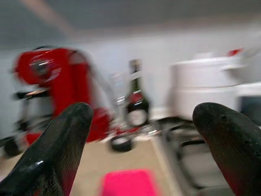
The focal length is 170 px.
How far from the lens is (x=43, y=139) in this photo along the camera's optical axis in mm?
62

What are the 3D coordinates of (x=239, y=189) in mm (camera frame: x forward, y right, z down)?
(66, 45, 38)

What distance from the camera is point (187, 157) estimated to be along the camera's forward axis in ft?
1.110

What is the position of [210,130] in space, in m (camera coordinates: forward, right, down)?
(0.083, 0.041, 0.018)

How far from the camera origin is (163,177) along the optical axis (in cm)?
29.7

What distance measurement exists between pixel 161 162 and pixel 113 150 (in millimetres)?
128

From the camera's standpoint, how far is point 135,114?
0.564 metres

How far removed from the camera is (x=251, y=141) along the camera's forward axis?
0.060m

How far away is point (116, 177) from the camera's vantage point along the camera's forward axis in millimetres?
205

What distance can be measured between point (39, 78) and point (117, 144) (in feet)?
0.920

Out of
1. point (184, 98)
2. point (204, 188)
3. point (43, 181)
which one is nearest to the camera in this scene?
point (43, 181)

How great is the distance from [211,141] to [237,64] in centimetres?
43.7

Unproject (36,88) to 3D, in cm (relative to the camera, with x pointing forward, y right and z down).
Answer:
(50.2, -28.3, -1.9)

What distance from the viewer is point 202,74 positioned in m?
0.437

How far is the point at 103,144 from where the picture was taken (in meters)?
0.460

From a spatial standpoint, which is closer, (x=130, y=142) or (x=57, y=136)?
(x=57, y=136)

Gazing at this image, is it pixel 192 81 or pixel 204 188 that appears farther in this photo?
pixel 192 81

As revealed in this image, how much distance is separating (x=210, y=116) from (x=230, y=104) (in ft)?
1.420

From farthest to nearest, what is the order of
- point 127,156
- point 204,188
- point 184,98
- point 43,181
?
point 184,98
point 127,156
point 204,188
point 43,181

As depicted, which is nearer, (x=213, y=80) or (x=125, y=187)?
(x=125, y=187)

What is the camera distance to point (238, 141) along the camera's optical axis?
64mm

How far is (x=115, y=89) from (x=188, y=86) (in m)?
0.231

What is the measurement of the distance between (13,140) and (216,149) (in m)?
0.506
